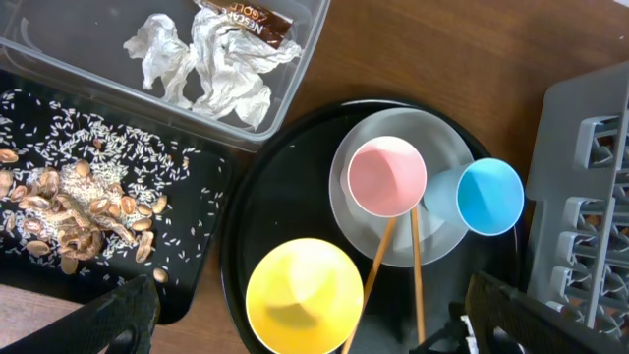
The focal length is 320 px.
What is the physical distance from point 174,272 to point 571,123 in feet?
1.66

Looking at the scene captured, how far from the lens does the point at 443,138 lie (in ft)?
1.29

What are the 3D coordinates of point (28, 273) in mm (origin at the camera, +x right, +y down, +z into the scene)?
(-291, 97, 320)

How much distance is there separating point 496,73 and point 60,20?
0.53 m

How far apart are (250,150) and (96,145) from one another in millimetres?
162

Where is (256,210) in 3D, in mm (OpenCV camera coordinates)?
(-68, 38, 365)

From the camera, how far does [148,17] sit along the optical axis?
358 mm

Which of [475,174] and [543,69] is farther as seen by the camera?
[543,69]

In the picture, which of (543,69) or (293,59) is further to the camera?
(543,69)

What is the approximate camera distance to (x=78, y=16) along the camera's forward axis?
1.140 feet

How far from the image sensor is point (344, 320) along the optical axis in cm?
33.1

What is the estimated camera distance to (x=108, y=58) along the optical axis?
34.8 centimetres

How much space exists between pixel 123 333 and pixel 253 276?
0.26 meters

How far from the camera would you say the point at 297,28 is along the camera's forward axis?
37.4 cm

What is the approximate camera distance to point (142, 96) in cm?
33.7

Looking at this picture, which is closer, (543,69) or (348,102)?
(348,102)

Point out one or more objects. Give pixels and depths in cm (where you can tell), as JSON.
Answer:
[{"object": "wrapper", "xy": [250, 20], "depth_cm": 34.6}, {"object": "clear tub", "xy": [294, 88]}, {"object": "white napkin", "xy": [221, 68], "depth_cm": 34.1}, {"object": "yellow bowl", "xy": [302, 294], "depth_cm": 36.2}, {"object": "shallow black tray", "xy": [197, 265], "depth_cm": 35.0}]

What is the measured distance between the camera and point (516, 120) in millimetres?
431
